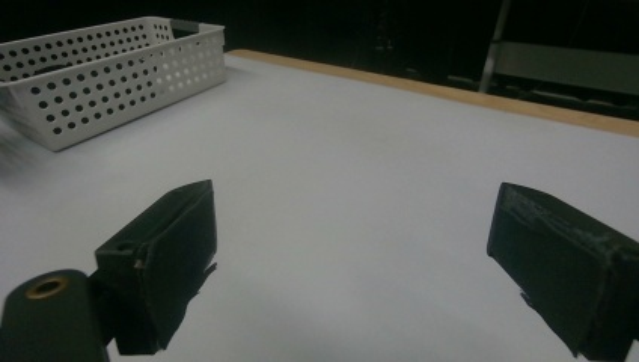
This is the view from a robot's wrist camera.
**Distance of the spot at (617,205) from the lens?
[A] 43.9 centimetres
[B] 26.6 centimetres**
B

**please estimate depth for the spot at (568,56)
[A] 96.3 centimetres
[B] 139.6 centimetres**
B

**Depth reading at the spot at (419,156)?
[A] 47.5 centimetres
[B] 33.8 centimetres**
B

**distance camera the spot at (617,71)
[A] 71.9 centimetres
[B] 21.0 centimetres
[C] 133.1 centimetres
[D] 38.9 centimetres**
C

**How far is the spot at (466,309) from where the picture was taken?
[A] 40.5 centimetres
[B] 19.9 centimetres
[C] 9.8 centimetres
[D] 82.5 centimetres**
B

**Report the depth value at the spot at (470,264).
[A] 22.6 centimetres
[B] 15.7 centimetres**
A

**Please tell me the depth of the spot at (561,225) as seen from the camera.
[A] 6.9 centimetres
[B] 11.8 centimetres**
A

